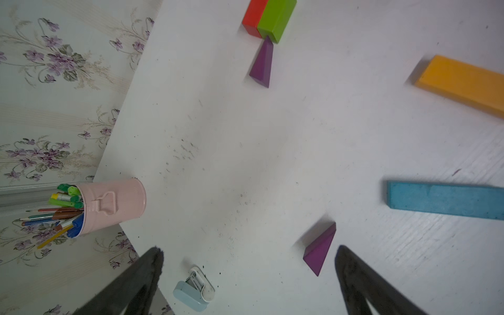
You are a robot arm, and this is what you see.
(1) from the fingertips, is the purple triangular wedge at (261, 68) under 100 millimeters away
Answer yes or no.
Solution: no
(2) Looking at the image, how far left or right of the fingertips is the red block at (251, 22)?
Solution: 3 millimeters to the right
(3) From fingertips to the green block at (272, 19), what's the distance?
Solution: 283 millimeters
